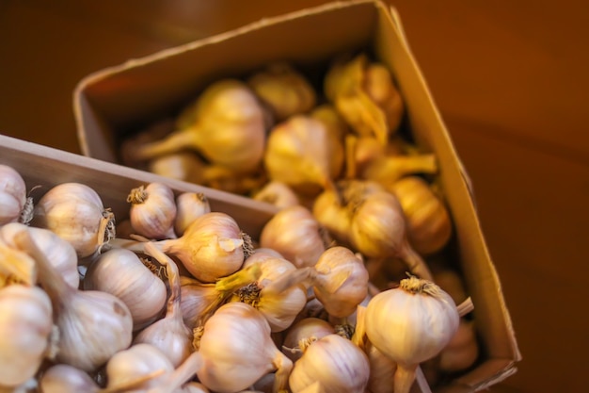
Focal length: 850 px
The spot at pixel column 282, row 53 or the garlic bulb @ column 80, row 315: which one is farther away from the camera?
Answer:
The spot at pixel column 282, row 53, I'd say.
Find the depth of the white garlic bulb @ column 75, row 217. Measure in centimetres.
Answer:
50.8 cm, roughly.
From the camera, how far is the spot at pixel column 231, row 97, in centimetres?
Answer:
Roughly 69.1 cm from the viewpoint.
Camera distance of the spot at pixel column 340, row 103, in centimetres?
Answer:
That's 72.8 cm.
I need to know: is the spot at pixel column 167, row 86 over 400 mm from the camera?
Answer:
Yes.
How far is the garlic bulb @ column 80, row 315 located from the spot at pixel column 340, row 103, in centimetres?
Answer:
Somewhere around 33.8 cm.
